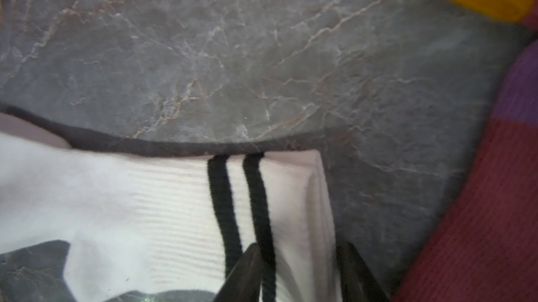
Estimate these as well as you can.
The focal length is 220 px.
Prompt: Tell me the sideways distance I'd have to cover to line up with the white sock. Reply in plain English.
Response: The side-to-side move that centers the gripper on the white sock is 9.0 centimeters to the left.

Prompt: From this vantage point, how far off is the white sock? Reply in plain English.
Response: The estimated depth of the white sock from the camera is 11.8 centimeters.

